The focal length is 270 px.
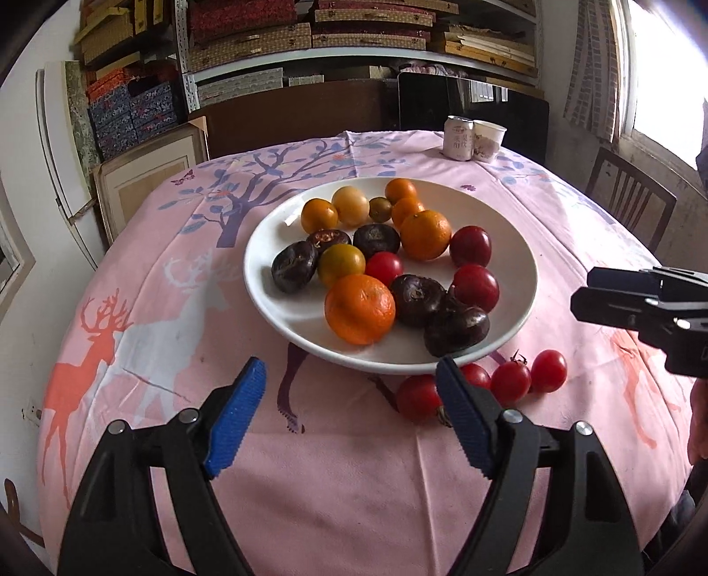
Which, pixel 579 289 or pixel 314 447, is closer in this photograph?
pixel 579 289

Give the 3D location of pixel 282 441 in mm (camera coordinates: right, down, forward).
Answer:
(-41, 90, 142)

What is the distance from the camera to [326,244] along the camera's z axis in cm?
22.9

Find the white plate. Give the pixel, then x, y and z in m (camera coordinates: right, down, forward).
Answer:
(509, 248), at (0.152, -0.042, 0.227)

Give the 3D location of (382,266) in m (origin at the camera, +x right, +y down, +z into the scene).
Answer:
(0.024, -0.019, 0.205)

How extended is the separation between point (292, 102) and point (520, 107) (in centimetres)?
117.3

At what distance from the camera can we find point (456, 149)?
0.47 m

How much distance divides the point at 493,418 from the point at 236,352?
0.579ft

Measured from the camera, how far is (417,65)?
0.97 m

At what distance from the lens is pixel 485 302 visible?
0.17 metres

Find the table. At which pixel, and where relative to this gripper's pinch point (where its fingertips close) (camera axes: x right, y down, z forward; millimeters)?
[145, 337], offset (-185, 6, 63)

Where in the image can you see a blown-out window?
(659,79)

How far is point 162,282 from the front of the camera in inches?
9.55

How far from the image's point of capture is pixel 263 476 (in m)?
0.12

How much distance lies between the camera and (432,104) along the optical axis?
97.4 cm

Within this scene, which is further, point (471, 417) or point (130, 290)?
point (130, 290)

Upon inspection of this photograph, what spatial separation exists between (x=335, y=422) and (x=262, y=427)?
0.05 meters

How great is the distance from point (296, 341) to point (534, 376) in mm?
159

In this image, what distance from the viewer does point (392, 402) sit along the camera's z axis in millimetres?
159

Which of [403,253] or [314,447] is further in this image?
[403,253]
